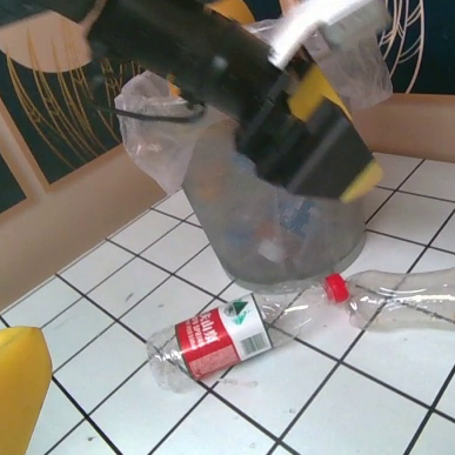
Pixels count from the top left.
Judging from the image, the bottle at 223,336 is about 0.225 m long.
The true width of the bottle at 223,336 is 0.061 m.
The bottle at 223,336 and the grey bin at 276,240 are 0.128 m apart.
